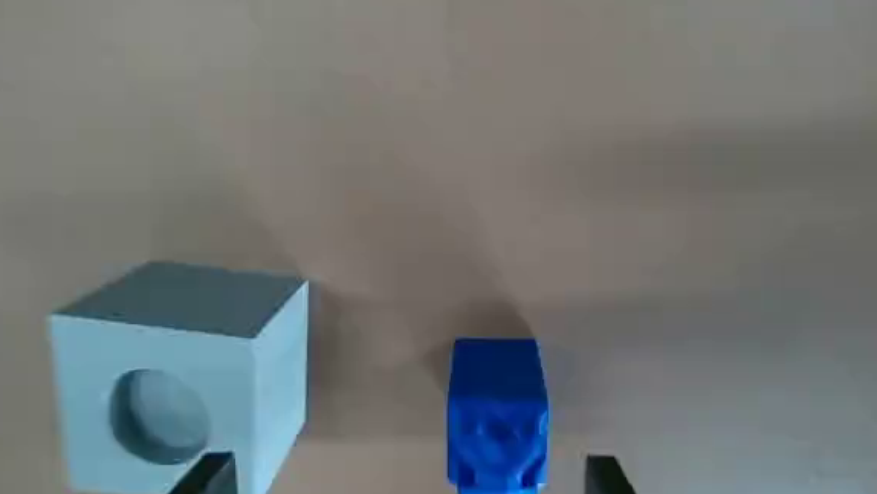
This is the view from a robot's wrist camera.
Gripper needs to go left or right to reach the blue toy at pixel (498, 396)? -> right
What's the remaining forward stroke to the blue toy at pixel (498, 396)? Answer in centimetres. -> 10.2 centimetres
